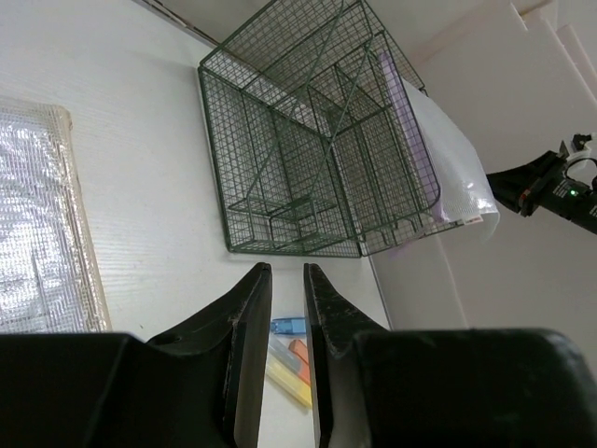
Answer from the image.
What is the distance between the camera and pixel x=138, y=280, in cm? About 36.7 cm.
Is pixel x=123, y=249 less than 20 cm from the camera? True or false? False.
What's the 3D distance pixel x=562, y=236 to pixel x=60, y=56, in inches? Estimated: 33.3 in.
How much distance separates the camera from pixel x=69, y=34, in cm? That's 40.0 cm.
